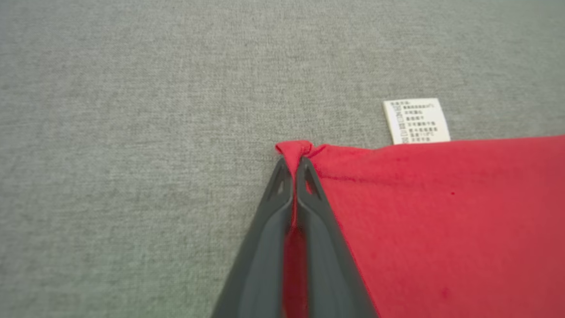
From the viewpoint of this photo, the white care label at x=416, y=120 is 10.3 cm away.
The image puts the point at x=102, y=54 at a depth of 11.4 cm.
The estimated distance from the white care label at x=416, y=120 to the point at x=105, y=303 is 13.6 cm.
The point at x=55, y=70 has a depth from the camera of 10.9 cm.
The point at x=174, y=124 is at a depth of 9.9 cm.
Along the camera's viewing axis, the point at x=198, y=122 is 9.9 cm out.
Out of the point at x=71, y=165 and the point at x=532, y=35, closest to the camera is the point at x=71, y=165.
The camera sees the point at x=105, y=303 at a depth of 7.4 cm.
